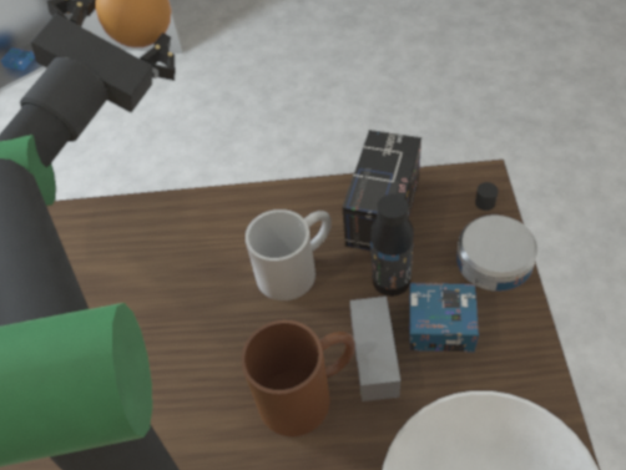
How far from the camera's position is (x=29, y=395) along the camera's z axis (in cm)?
29.6

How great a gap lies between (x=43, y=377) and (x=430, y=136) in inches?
70.41

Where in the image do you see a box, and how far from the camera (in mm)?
[378, 178], 734 mm

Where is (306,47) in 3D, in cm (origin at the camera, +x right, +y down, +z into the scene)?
(-2.3, -64.5, 229.3)

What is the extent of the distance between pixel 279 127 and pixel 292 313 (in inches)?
55.32

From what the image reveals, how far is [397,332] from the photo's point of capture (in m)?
0.696

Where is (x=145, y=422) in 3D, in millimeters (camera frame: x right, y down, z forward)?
(-84, 94, 332)

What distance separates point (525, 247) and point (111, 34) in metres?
0.497

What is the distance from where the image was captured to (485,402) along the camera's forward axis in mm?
598

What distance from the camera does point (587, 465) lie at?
55.1 cm

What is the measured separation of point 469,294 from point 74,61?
1.499ft

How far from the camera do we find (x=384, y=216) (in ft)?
2.060

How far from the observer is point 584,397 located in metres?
1.448

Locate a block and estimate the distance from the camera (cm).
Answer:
[374, 349], 64.4 cm

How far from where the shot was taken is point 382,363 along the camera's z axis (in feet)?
2.081

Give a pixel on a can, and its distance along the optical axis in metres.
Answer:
[496,253], 0.704 metres

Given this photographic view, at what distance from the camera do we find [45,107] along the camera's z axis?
0.635 m
